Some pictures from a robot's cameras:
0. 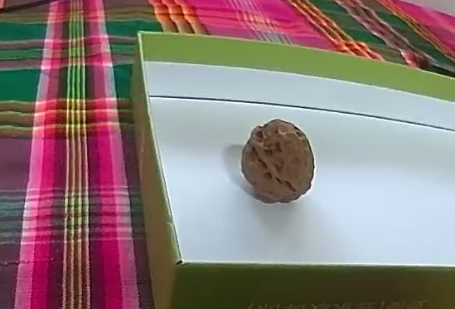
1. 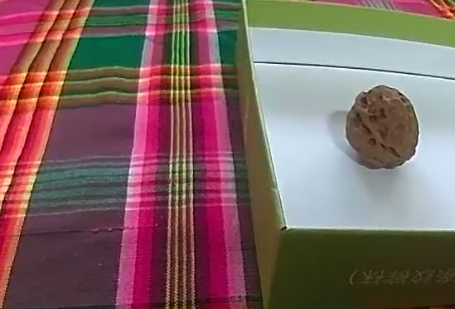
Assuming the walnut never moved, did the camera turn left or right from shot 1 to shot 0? Right.
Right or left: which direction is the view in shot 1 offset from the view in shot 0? Left.
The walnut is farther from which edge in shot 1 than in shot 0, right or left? Left.
